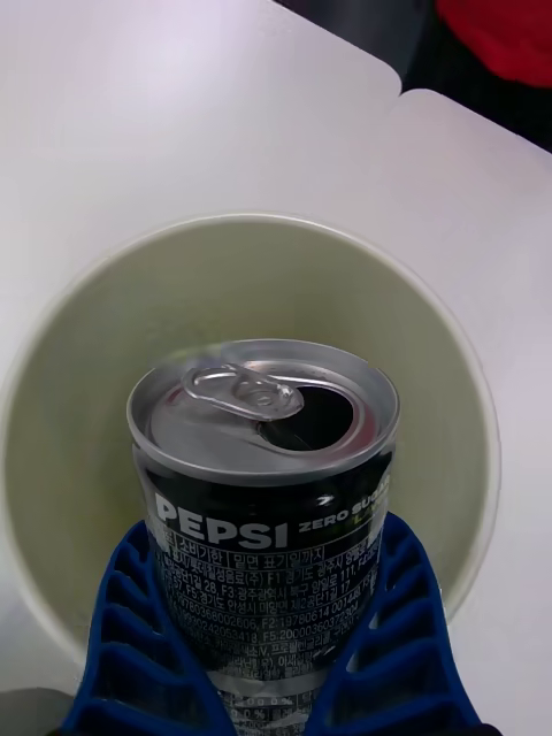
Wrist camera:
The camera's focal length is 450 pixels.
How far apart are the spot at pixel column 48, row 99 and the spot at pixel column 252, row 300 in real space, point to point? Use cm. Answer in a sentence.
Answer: The spot at pixel column 252, row 300 lies at a distance from the spot at pixel column 48, row 99 of about 41.3 cm.
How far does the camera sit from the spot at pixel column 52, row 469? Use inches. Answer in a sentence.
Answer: In camera coordinates, the spot at pixel column 52, row 469 has a depth of 8.2 in.
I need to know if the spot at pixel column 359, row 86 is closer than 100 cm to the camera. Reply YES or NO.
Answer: YES
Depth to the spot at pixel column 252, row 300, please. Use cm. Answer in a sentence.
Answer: In camera coordinates, the spot at pixel column 252, row 300 has a depth of 27.5 cm.
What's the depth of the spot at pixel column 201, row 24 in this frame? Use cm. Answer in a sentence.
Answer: Looking through the camera, the spot at pixel column 201, row 24 is about 54.6 cm away.
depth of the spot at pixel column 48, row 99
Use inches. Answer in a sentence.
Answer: The z-distance from the camera to the spot at pixel column 48, row 99 is 19.5 in.
